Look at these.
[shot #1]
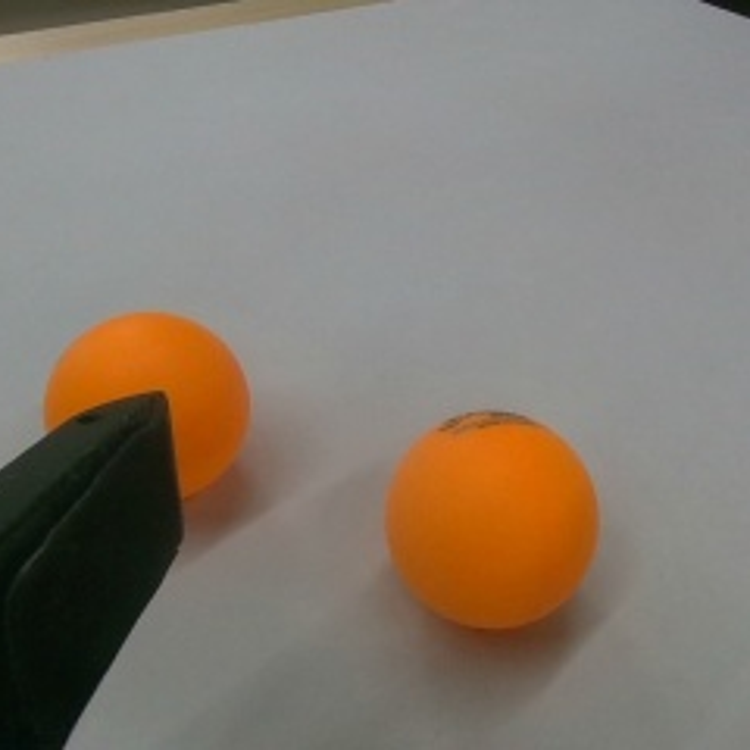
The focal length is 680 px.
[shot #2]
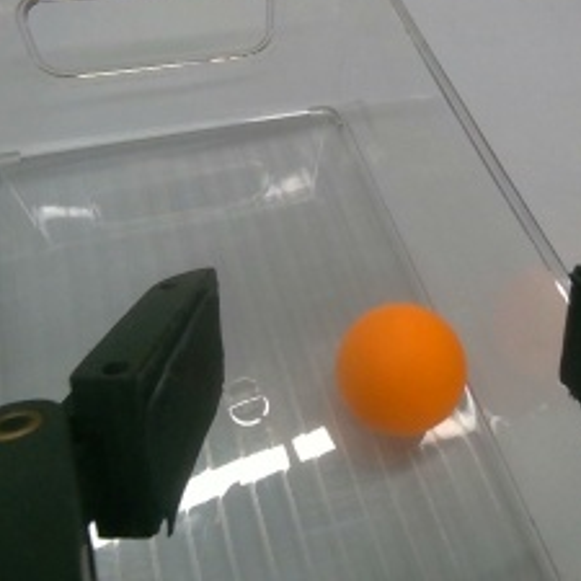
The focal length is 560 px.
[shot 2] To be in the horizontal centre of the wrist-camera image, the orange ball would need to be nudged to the left.
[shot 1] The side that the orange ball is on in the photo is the right.
